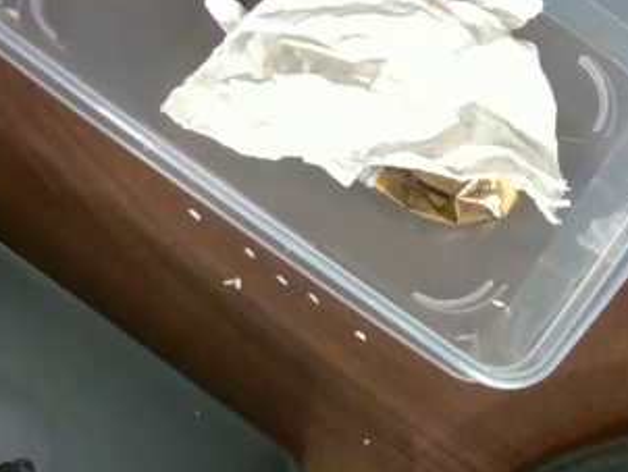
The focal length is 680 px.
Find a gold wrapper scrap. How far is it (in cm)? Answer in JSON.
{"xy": [456, 202], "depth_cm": 30.0}
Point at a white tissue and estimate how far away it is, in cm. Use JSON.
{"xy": [369, 73], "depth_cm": 29.3}
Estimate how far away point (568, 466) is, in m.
0.312
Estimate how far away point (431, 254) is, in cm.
32.5
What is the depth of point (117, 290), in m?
0.326
